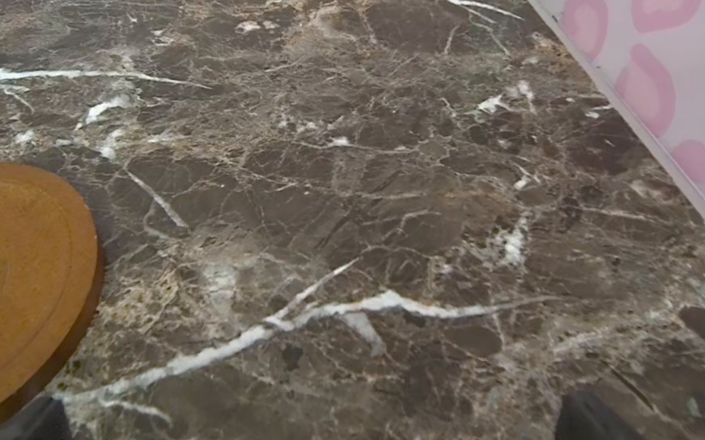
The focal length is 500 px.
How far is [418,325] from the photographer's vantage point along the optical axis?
212 mm

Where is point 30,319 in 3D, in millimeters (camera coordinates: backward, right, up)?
(-179, -117, -33)

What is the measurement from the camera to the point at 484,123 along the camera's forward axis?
0.284m

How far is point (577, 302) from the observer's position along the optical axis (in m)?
0.228

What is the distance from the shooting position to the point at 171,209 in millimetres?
223

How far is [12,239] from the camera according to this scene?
19.5 centimetres

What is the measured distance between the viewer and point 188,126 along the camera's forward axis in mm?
253

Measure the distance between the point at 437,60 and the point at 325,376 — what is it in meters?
0.199

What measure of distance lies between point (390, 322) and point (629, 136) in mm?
183

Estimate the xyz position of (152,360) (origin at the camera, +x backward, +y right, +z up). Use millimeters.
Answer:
(-188, -74, -47)

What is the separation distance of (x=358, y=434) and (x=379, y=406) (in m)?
0.012

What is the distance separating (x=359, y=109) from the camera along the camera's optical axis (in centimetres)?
27.8

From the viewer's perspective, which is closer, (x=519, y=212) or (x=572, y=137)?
(x=519, y=212)

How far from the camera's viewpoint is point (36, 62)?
0.871 ft

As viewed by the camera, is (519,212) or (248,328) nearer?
(248,328)

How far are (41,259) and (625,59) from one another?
1.330 ft

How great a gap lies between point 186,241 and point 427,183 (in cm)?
11.8

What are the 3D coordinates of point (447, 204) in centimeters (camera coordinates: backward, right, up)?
(-24.8, 4.4, 0.9)

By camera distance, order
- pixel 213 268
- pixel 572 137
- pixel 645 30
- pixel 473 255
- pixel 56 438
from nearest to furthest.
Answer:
pixel 56 438 → pixel 213 268 → pixel 473 255 → pixel 572 137 → pixel 645 30

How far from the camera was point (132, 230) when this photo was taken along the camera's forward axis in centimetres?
21.5

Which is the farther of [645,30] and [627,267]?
[645,30]

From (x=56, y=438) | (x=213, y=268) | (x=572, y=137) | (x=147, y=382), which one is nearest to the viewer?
(x=56, y=438)

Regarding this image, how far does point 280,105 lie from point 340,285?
0.106m
